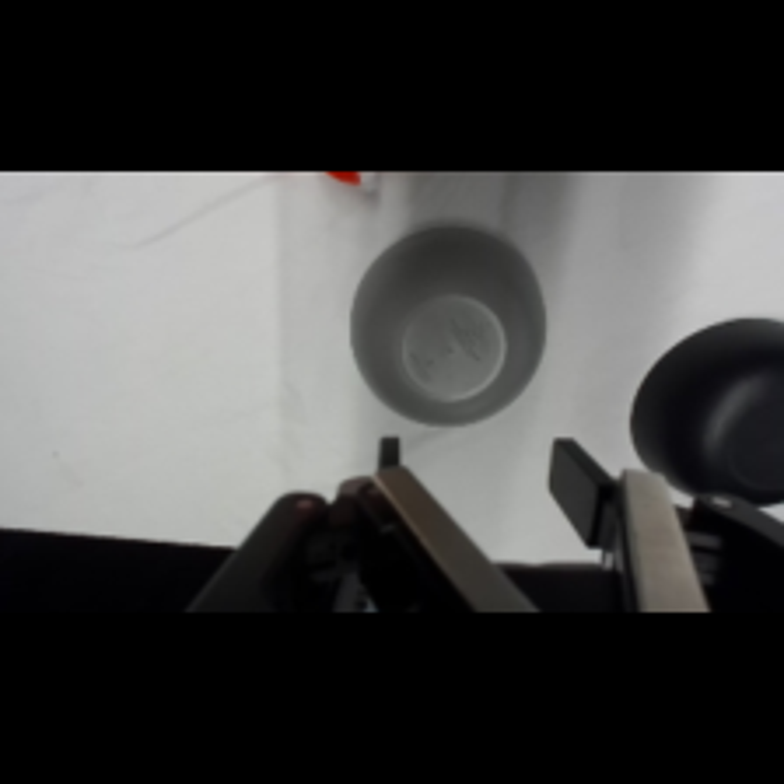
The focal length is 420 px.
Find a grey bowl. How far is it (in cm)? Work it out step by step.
Pixel: (449, 323)
Edges: (448, 229), (448, 425)
Span in pixels = 425 − 229 = 196 px
Actual span ≈ 16.5 cm
Depth = focal length × actual span / span in pixels = 420 × 16.5 / 196 = 35.4 cm
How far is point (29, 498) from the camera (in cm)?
47.3
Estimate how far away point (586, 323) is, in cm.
38.4
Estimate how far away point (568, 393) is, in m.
0.407
